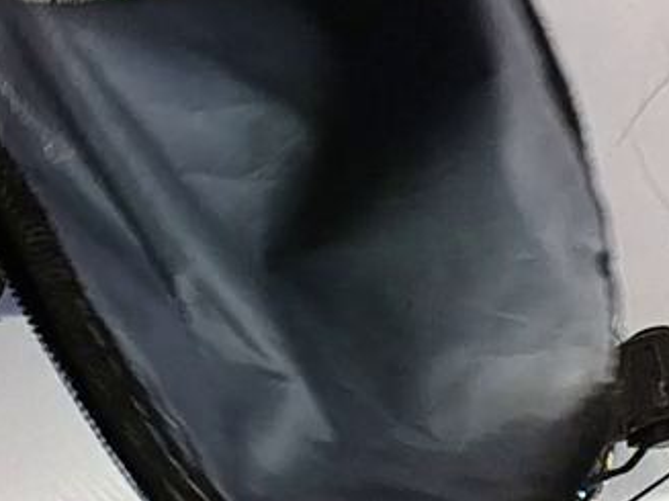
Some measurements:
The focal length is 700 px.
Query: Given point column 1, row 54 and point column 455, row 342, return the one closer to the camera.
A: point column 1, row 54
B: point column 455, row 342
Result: A: point column 1, row 54
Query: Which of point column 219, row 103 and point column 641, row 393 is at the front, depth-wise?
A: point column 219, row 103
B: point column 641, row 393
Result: A: point column 219, row 103
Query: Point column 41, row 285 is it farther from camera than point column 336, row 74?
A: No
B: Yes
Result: A: No
